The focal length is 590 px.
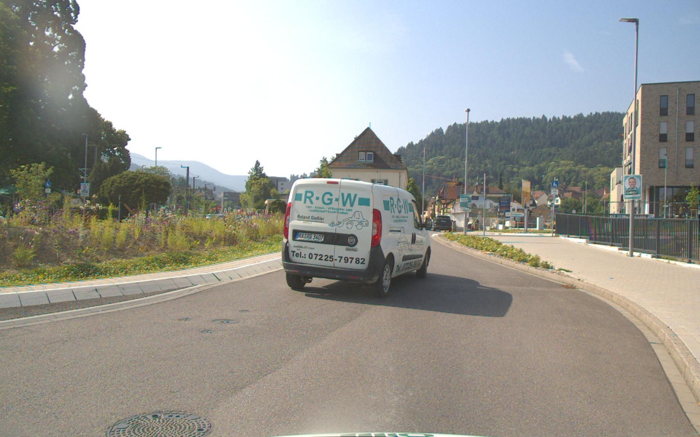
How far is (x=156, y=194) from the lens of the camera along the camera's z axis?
19.8 metres

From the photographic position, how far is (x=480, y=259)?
1772cm

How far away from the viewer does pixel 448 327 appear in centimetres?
758

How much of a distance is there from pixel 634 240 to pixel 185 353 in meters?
18.8

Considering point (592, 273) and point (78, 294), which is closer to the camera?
point (78, 294)

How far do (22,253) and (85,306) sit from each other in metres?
4.13

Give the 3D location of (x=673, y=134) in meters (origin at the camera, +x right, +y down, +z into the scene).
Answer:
(39.10, -9.42, 72.31)

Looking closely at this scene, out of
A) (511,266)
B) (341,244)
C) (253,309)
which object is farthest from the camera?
(511,266)

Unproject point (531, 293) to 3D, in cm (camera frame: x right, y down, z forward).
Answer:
(329, 140, 1100)

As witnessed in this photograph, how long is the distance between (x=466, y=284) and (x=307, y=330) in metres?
5.34

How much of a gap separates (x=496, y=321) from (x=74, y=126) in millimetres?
62032

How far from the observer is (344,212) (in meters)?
9.11

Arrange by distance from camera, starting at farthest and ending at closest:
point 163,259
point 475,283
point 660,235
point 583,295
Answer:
point 660,235, point 163,259, point 475,283, point 583,295

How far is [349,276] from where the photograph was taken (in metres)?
8.97

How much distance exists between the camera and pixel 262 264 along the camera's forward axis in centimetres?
1243

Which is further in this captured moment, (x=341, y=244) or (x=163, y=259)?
(x=163, y=259)

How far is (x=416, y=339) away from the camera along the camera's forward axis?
6.88 m

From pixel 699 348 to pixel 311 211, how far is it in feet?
18.0

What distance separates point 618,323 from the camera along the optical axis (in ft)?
27.2

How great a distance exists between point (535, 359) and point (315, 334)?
251 centimetres

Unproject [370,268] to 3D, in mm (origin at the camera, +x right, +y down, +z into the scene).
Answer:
(227, 773, 8983)

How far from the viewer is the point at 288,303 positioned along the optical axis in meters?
8.90

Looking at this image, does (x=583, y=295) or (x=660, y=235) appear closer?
(x=583, y=295)
